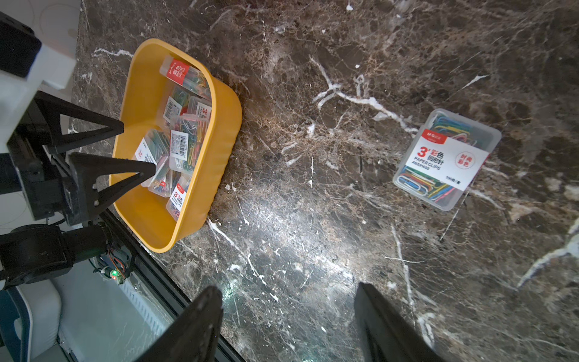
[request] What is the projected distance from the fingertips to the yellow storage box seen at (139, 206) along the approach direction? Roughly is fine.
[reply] 21 cm
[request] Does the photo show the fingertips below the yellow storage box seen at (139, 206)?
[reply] Yes
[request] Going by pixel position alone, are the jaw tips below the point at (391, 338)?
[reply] No
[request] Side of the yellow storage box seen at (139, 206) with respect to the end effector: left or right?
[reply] Left
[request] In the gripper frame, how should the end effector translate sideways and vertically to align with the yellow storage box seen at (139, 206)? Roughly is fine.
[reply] 24 cm to the left, 9 cm down
